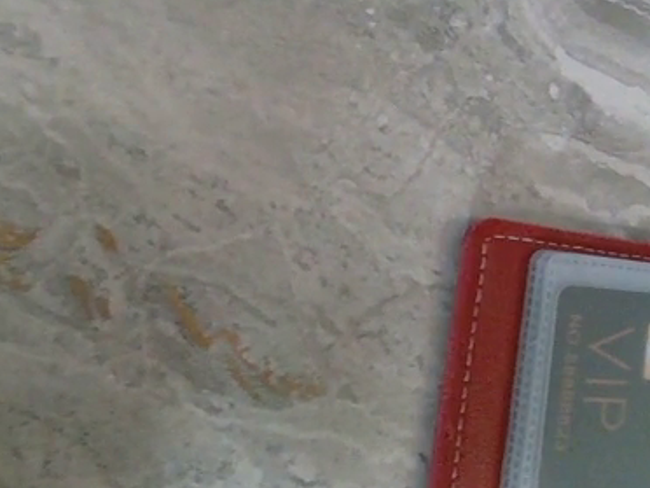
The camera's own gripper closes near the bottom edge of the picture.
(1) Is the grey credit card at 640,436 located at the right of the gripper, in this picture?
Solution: yep
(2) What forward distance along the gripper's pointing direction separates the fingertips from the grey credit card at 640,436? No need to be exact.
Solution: Approximately 4 cm.
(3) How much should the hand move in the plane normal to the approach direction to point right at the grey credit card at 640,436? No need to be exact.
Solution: Right by 7 cm; down by 3 cm.
